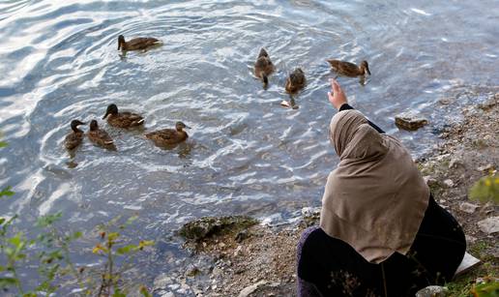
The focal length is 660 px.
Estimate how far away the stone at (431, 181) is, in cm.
758.6
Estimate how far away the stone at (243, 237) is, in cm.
735.5
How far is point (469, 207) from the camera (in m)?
6.945
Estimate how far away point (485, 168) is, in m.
7.664
